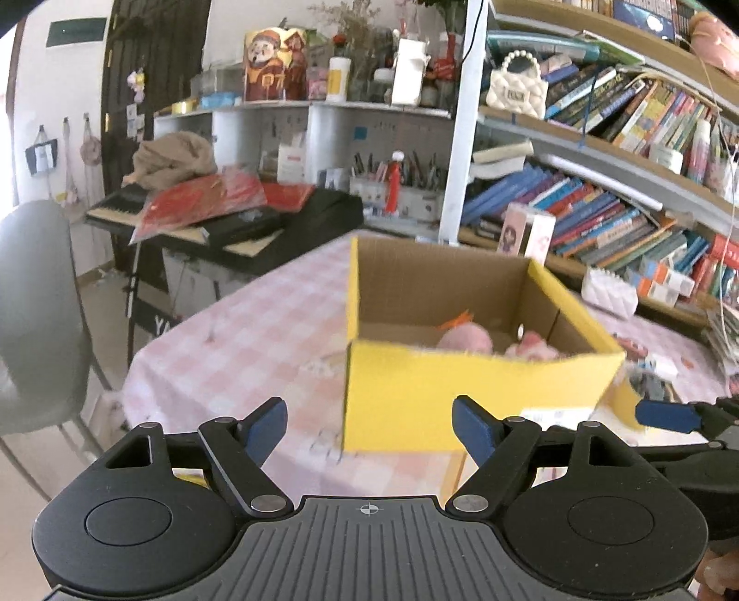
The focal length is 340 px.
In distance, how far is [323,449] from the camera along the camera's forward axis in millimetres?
281

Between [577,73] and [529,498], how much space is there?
0.825 m

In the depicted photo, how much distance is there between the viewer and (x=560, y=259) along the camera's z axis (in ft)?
2.308

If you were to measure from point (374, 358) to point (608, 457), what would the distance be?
16.3cm

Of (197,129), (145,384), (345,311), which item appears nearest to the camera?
(145,384)

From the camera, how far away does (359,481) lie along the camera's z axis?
256 mm

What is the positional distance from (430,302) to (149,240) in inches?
25.72

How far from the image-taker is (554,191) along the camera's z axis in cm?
65.7

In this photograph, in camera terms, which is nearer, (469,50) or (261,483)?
(261,483)

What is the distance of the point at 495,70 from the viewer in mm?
543

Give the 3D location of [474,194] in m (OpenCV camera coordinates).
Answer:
(0.245, -0.296, 0.757)

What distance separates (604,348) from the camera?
0.263 m

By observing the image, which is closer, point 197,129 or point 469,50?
point 469,50

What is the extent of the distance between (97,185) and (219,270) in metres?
1.638

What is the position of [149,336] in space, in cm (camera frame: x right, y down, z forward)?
(-84.6, 6.8, 112.0)

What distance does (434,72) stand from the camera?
2.189ft

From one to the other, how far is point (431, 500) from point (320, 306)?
1.419 ft

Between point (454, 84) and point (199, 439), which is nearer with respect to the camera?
point (199, 439)

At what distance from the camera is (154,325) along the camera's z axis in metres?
1.072

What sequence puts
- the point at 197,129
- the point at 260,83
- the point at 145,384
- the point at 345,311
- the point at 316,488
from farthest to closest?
the point at 197,129 > the point at 260,83 > the point at 345,311 > the point at 145,384 > the point at 316,488

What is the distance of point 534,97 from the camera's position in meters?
0.521

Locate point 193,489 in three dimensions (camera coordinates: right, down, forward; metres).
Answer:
(-0.038, 0.036, 0.059)

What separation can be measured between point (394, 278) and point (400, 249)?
0.122ft
